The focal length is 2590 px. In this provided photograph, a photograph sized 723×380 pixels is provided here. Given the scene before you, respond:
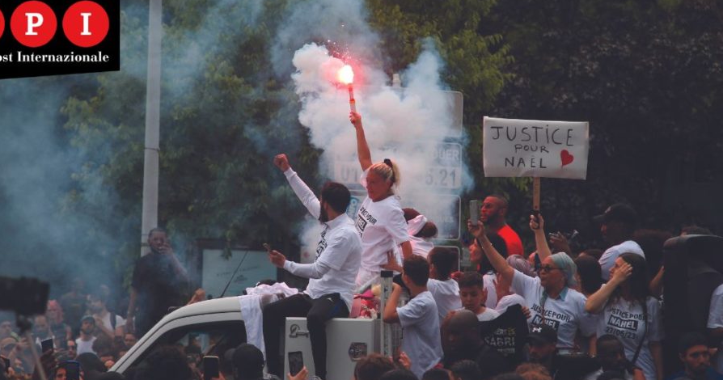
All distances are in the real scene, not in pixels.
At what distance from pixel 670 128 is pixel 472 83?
1709cm

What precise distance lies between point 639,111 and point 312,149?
19.5 m

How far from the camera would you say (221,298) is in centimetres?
1664

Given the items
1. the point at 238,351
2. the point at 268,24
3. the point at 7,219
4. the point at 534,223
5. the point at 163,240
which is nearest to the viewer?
the point at 238,351

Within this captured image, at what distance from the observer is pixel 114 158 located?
3606cm

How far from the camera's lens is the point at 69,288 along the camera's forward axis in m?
44.5

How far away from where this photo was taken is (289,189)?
3603cm

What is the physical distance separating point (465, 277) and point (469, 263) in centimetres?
435

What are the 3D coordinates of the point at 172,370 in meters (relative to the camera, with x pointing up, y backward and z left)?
(-0.91, -13.04, 0.95)

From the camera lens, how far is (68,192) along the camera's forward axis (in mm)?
41249

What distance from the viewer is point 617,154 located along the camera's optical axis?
178 ft

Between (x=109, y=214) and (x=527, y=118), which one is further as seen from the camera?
(x=527, y=118)

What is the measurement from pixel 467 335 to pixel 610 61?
1480 inches

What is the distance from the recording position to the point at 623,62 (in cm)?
5251

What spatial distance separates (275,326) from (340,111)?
9.50m

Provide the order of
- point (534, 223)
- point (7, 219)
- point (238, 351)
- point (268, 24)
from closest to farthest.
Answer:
point (238, 351), point (534, 223), point (268, 24), point (7, 219)

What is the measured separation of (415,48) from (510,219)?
51.7 ft

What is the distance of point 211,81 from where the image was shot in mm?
34193

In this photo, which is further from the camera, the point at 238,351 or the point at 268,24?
the point at 268,24

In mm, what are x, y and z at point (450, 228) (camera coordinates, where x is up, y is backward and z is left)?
(-366, -24671, -852)

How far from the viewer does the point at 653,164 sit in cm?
5722

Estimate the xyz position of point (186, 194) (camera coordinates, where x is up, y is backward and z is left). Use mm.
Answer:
(-63, -36874, 2495)

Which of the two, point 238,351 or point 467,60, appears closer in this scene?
point 238,351
